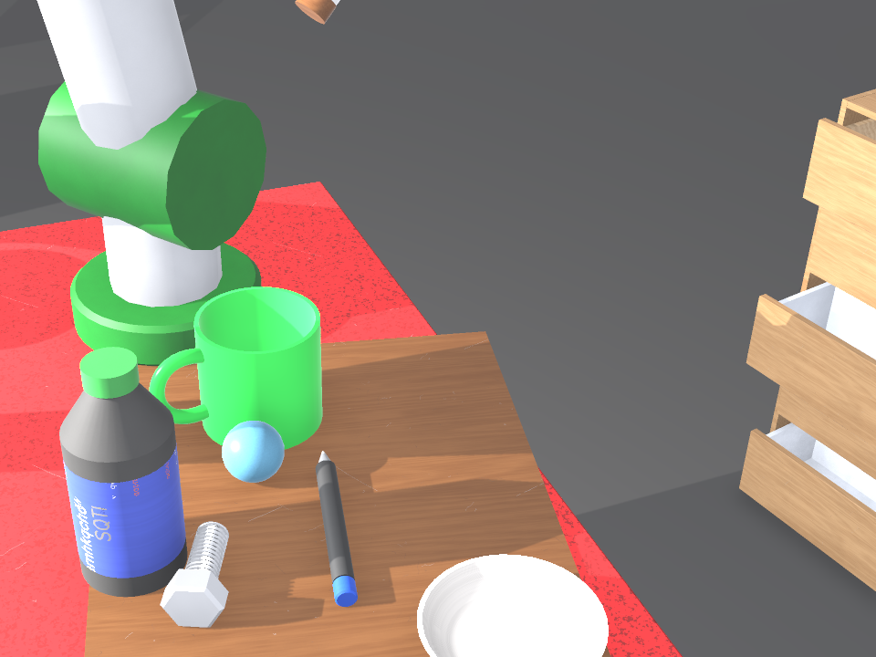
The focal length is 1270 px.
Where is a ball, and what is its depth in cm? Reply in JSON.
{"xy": [253, 451], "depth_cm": 79.5}
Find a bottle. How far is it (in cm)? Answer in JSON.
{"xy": [123, 479], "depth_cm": 68.5}
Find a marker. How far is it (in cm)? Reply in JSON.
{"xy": [336, 533], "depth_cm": 76.2}
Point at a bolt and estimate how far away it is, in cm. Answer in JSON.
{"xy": [199, 580], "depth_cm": 70.0}
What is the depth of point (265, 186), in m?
2.830
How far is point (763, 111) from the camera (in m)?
3.277
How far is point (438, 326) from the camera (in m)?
2.369
